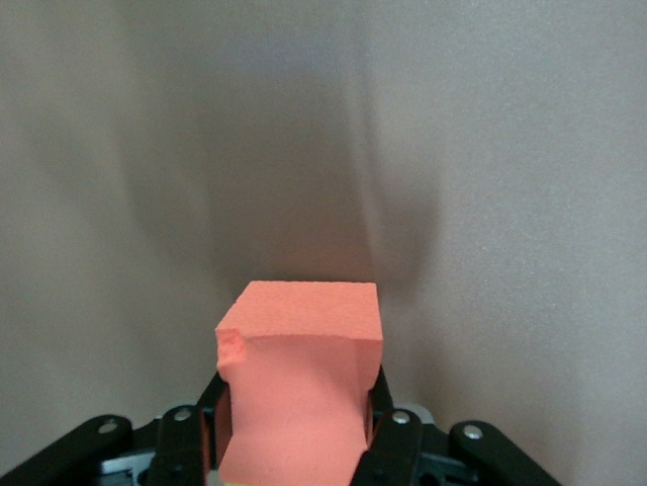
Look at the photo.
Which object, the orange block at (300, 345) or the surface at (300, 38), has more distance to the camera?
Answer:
the surface at (300, 38)
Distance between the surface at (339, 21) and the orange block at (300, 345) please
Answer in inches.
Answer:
around 5.0 inches
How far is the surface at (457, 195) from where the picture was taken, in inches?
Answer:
around 6.5 inches
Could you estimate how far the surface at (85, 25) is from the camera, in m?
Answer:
around 0.177 meters
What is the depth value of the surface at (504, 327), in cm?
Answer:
around 17.7 centimeters
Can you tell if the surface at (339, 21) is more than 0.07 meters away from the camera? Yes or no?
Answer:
yes
